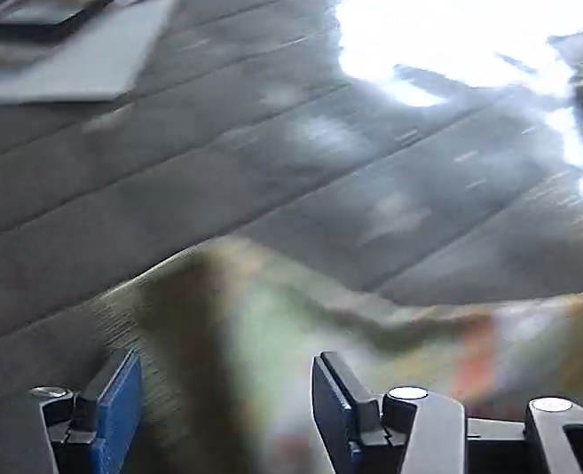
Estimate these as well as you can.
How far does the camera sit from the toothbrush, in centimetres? Not in view.
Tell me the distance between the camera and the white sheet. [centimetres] 37.4
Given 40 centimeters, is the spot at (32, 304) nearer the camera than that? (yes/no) Yes.
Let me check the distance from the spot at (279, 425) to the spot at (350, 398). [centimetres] 6.5
